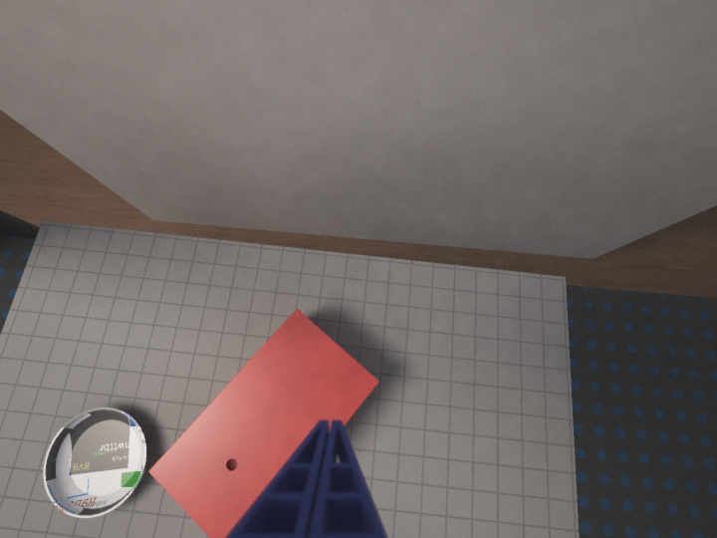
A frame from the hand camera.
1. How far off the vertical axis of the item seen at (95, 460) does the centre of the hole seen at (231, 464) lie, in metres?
0.129
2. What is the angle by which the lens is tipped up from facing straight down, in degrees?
15
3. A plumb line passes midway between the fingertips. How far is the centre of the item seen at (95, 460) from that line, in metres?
0.221
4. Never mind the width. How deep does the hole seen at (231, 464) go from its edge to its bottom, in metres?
0.007
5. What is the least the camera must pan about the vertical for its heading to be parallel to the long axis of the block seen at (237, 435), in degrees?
36
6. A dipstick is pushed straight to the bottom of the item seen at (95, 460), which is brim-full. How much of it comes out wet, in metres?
0.013
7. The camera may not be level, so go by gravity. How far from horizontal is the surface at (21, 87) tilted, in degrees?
90
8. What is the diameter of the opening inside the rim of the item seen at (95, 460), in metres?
0.083
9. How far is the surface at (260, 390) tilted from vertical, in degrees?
90
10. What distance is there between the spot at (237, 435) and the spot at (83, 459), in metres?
0.161
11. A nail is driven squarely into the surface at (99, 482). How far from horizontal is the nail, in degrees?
90
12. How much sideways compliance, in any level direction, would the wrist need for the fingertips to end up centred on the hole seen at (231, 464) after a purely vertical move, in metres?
0.100
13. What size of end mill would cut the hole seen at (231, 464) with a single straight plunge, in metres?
0.009
